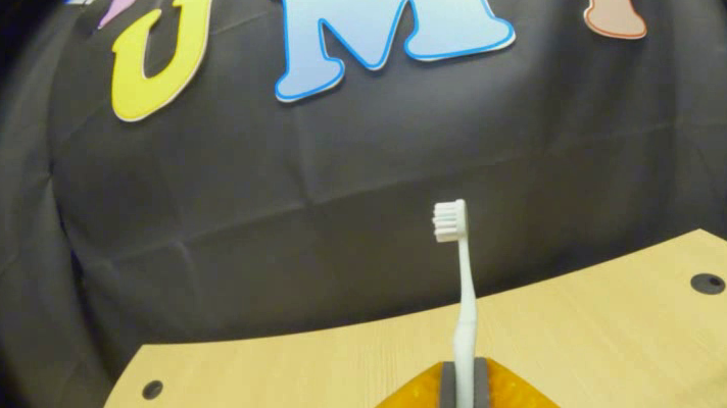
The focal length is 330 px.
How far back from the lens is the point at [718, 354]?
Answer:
~15.9cm
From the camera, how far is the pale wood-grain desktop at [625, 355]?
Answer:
~24.4cm
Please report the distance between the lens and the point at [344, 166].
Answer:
~54.1cm
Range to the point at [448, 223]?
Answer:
~15.3cm
